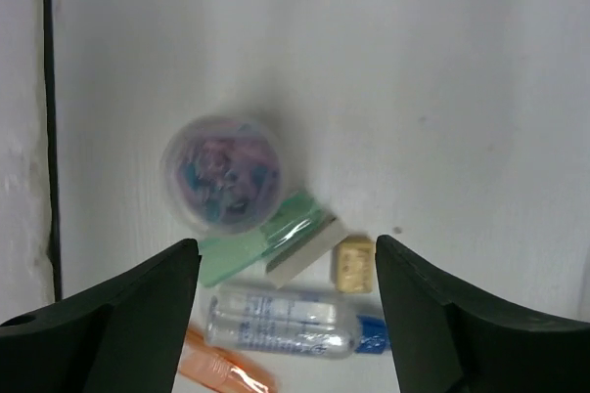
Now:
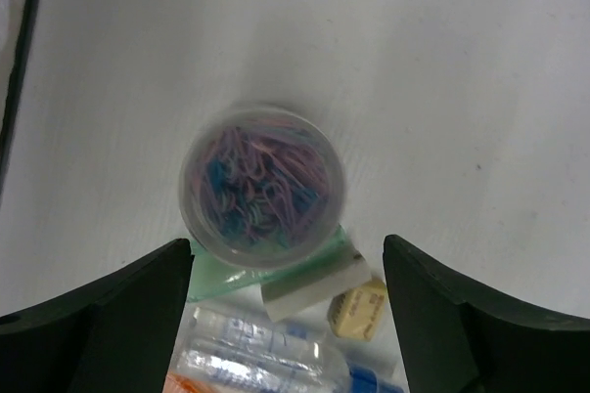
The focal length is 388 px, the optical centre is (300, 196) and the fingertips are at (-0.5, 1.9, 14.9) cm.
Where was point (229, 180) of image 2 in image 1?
[201, 177]
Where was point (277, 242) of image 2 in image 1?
[248, 216]
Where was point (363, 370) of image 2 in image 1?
[372, 318]
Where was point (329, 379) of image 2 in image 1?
[343, 332]
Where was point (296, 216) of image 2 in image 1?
[256, 190]
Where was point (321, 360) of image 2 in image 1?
[335, 317]
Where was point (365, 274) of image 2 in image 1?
[344, 232]
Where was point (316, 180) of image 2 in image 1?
[267, 159]
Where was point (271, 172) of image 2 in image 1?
[231, 161]
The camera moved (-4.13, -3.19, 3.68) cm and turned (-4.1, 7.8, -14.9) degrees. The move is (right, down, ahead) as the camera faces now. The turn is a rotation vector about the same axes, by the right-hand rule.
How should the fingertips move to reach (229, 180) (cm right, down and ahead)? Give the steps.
Same point in image 1: (201, 177)
Lens distortion: small
With the camera's turn undone = (201, 177) rotated by (4.1, -7.8, 14.9) degrees = (154, 115)
Shift in x = 154 - 229 = -75 px
Pixels from centre = 154 - 300 = -146 px
Depth = (focal length × move right - pixels from centre × move ahead) / shift = (388 × (-4.13) - (-146) × 3.68) / (-75) = (-1602.44 - (-537.28)) / (-75) = -1065.16 / (-75) = 14.2 cm
Right of the camera = (x - centre x) × depth / focal length = (229 - 300) × 14.2 / 388 = -2.6 cm
Down from the camera = (y - centre y) × depth / focal length = (180 - 196) × 14.2 / 388 = -0.6 cm
Offset = (right, down, depth) - fingertips = (-2.6, -0.6, 14.2) - (-0.5, 1.9, 14.9) = (-2.1, -2.5, -0.7) cm
Between the fingers? no
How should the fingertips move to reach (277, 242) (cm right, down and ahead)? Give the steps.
Same point in image 1: (248, 216)
Lens distortion: small
With the camera's turn undone = (248, 216) rotated by (4.1, -7.8, 14.9) degrees = (194, 167)
Shift in x = 194 - 277 = -83 px
Pixels from centre = 194 - 300 = -106 px
Depth = (focal length × move right - pixels from centre × move ahead) / shift = (388 × (-4.13) - (-106) × 3.68) / (-83) = (-1602.44 - (-390.08)) / (-83) = -1212.36 / (-83) = 14.6 cm
Right of the camera = (x - centre x) × depth / focal length = (277 - 300) × 14.6 / 388 = -0.9 cm
Down from the camera = (y - centre y) × depth / focal length = (242 - 196) × 14.6 / 388 = 1.7 cm
Offset = (right, down, depth) - fingertips = (-0.9, 1.7, 14.6) - (-0.5, 1.9, 14.9) = (-0.4, -0.2, -0.3) cm
Between the fingers? yes
